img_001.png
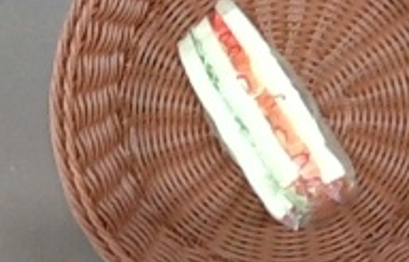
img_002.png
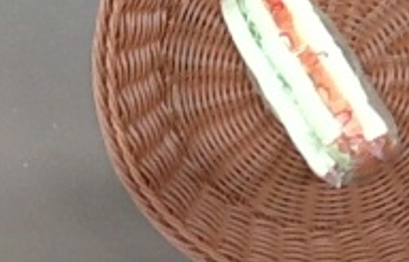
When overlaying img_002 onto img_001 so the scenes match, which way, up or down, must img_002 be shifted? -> down
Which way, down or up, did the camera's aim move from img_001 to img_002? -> down
